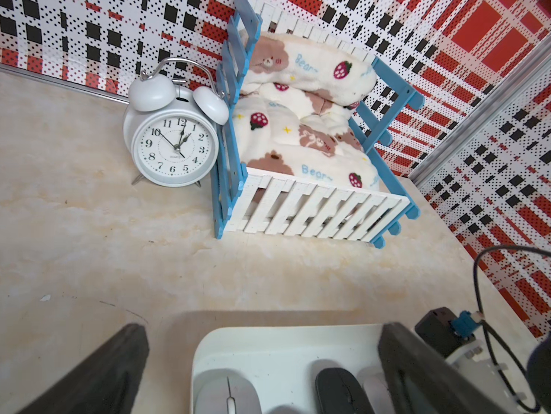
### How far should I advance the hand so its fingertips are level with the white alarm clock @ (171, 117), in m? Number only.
0.233

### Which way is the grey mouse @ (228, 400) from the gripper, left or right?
left

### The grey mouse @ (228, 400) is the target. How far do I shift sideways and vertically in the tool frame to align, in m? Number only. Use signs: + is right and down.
-0.026, 0.149

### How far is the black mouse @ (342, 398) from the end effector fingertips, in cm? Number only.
21.5

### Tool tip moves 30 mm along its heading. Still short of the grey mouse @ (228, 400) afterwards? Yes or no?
Yes.

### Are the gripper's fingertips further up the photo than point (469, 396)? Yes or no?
Yes.

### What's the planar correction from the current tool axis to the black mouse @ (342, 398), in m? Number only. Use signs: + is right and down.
0.081, 0.186

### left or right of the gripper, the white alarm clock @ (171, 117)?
left

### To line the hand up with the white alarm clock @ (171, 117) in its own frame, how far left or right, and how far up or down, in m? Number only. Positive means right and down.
-0.101, -0.034

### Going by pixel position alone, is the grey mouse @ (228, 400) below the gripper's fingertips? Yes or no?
Yes.

